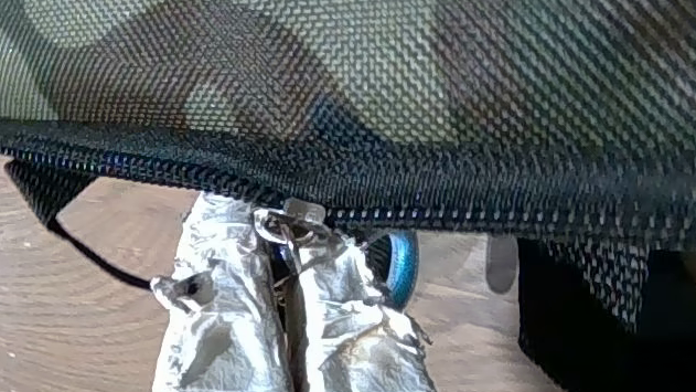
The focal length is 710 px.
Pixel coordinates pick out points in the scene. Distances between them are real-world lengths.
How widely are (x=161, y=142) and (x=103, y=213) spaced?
0.303 metres

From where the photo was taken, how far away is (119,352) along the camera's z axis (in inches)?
15.47

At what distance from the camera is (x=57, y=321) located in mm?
419

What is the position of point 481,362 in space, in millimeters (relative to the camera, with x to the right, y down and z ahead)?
(50, 65, 288)

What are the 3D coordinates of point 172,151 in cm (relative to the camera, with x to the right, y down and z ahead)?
(-2.8, -0.7, 11.1)

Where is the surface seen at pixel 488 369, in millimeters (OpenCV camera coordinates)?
(53, 68, 287)

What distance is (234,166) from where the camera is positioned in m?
0.108

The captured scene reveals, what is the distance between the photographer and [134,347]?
38.7 cm

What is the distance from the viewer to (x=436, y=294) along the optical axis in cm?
29.5

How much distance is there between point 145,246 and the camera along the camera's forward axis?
1.234 ft

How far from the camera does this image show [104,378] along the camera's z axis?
0.401 m

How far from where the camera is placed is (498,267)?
284mm

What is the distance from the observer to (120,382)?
395 millimetres
